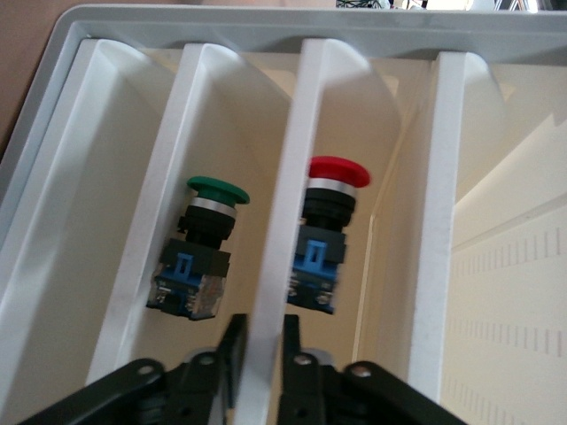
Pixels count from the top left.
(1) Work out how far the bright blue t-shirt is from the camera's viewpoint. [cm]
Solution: I can't tell, because I don't see any bright blue t-shirt.
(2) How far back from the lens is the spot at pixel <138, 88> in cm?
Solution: 23.2cm
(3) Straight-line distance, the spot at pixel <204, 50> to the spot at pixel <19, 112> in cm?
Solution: 10.7cm
